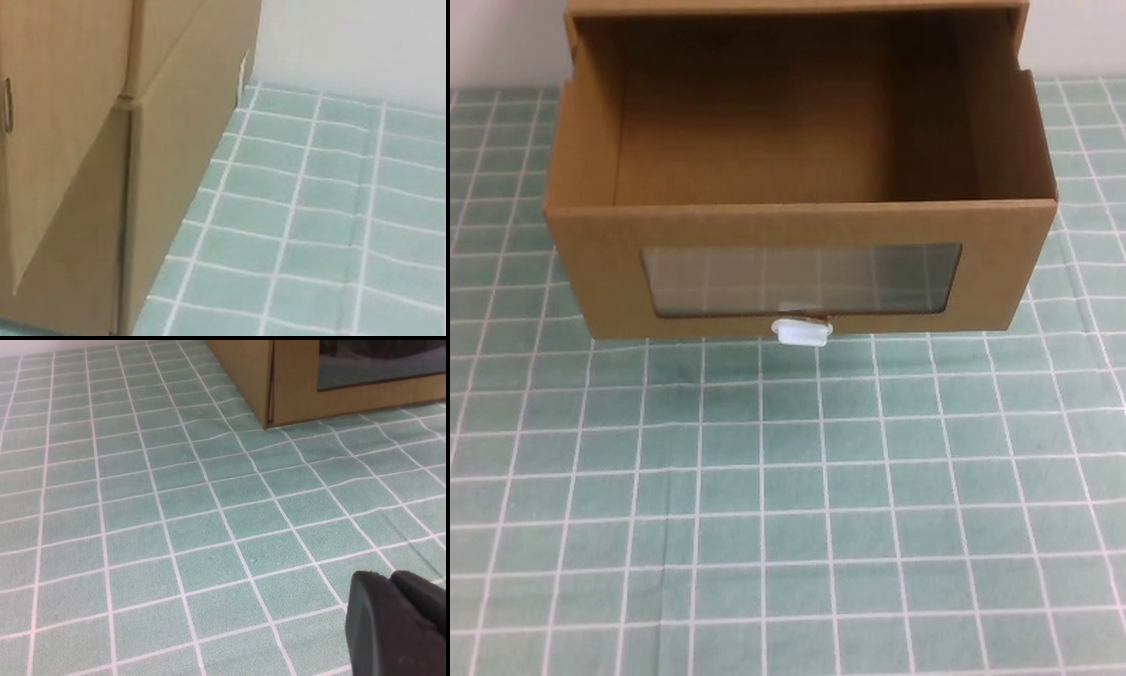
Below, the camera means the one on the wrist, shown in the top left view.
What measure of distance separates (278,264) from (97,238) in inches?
5.93

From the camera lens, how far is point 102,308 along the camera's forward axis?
49.5 centimetres

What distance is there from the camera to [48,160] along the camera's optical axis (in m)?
0.346

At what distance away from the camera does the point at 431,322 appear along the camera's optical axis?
55.8 cm

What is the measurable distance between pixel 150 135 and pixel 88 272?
2.95 inches

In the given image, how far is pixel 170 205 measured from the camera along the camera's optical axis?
1.841 feet

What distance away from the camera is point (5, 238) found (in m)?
0.327

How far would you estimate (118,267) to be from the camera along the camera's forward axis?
0.481 meters

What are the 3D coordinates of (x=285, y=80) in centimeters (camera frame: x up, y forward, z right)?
(6.7, 79.8, 4.8)

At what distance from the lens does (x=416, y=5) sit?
750 mm

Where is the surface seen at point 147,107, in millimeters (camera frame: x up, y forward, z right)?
(26, 448, -33)

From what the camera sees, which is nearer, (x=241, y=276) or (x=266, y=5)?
(x=241, y=276)

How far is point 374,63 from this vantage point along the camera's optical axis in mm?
778

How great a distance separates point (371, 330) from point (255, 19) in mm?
283

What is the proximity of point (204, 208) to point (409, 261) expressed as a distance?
0.126 meters

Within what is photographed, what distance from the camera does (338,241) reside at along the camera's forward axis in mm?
618

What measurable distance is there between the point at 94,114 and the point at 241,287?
0.675 ft

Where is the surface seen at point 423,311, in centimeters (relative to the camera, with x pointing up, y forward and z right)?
(-7.8, 56.6, 10.8)

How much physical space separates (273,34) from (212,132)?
6.03 inches
